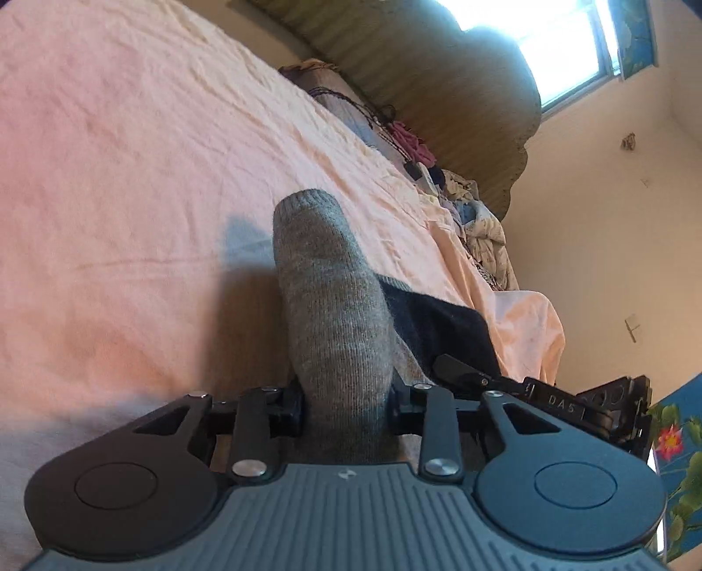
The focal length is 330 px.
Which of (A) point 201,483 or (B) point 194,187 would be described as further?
(B) point 194,187

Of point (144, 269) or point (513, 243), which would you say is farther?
point (513, 243)

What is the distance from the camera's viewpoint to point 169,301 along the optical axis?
0.142 m

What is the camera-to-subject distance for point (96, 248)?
11.9cm

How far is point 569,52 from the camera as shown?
1.085m

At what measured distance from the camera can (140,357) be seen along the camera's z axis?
4.61 inches

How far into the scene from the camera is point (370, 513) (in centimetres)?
4.8

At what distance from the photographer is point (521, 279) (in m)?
2.036

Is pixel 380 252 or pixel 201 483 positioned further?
pixel 380 252

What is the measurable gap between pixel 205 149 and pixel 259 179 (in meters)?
0.055

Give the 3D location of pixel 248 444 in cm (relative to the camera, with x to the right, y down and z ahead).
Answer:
(-2.3, 3.5, 6.8)

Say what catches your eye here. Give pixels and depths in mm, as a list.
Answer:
- pink bedsheet (132, 176): 152 mm

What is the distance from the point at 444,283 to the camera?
20.93 inches

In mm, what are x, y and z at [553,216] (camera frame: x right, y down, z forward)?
(1464, -529, 1934)

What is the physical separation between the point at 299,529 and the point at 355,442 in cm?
5.8

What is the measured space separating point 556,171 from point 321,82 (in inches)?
70.87

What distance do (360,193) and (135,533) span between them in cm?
42.9

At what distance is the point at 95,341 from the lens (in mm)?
103
